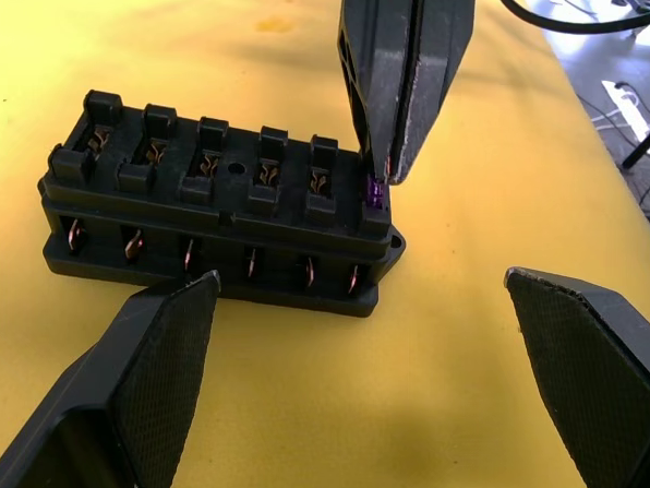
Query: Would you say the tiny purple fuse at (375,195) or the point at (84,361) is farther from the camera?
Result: The tiny purple fuse at (375,195).
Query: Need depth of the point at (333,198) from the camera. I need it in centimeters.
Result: ~11.6 centimeters.
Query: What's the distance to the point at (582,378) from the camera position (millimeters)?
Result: ~73 millimeters.
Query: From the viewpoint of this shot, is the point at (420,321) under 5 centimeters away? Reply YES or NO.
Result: NO.
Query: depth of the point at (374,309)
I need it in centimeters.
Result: ~12.6 centimeters.
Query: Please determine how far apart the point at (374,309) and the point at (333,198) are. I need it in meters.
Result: ~0.035 meters.
